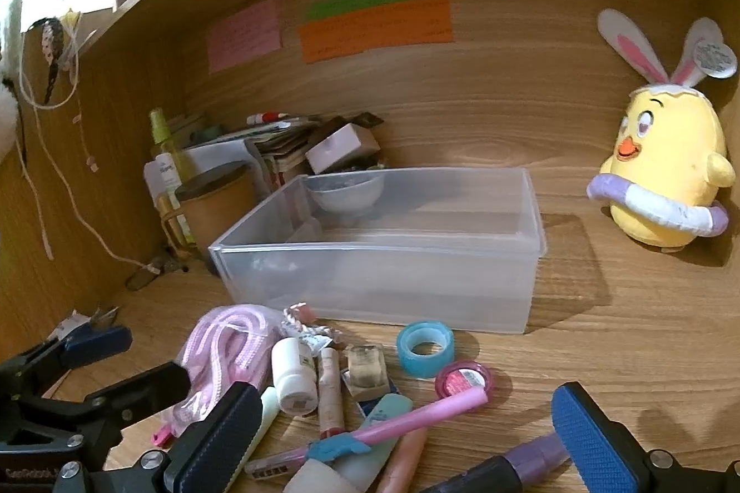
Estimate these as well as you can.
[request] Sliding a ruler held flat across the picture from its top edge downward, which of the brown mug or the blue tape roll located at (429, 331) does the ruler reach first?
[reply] the brown mug
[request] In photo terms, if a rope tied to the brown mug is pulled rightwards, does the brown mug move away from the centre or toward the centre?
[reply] toward the centre
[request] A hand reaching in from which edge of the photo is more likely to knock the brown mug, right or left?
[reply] left
